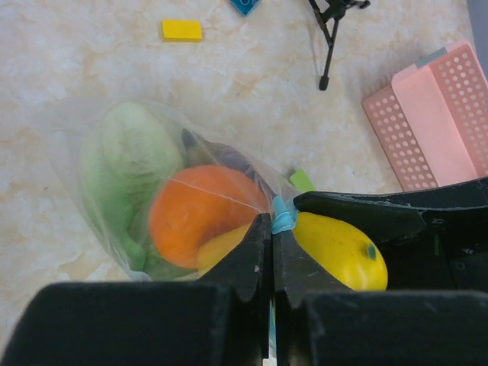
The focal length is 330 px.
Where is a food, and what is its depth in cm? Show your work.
Location: (208, 201)
Edge pixels: (155, 245), (243, 174)
Span in pixels = sqrt((243 - 155)**2 + (245 - 174)**2) = 113 px
True span ~ 7.1 cm
Depth = focal length * true span / span in pixels = 330 * 7.1 / 113 = 20.7 cm
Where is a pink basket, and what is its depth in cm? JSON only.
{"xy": [433, 113], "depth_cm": 62.2}
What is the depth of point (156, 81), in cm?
42.3
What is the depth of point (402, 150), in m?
0.528
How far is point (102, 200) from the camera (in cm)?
38.0
